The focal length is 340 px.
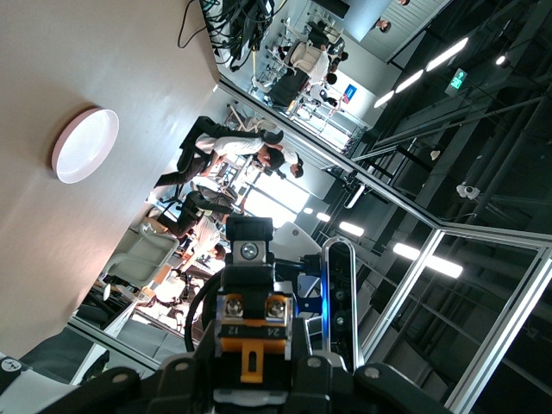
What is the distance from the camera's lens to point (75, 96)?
0.615 m

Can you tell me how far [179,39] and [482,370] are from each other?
116.1 centimetres

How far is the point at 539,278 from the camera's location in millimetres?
862

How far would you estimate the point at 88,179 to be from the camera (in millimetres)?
841

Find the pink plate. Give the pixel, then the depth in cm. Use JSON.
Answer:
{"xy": [84, 145], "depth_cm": 70.8}

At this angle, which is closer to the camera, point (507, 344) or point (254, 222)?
point (254, 222)

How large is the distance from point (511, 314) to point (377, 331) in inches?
23.79

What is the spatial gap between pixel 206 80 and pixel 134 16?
63.2cm

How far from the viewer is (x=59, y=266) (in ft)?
3.198

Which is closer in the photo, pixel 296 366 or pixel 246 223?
pixel 296 366

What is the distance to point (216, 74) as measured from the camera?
1320mm

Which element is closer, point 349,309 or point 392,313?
point 349,309

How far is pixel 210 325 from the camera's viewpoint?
153 mm

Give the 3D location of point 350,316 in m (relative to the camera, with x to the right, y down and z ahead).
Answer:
(0.065, 0.097, 0.304)

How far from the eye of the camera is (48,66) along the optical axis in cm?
51.9

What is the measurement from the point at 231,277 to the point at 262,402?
0.151 ft

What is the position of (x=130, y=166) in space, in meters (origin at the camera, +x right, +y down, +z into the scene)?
(-0.471, -0.139, 1.058)

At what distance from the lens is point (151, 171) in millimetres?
1272
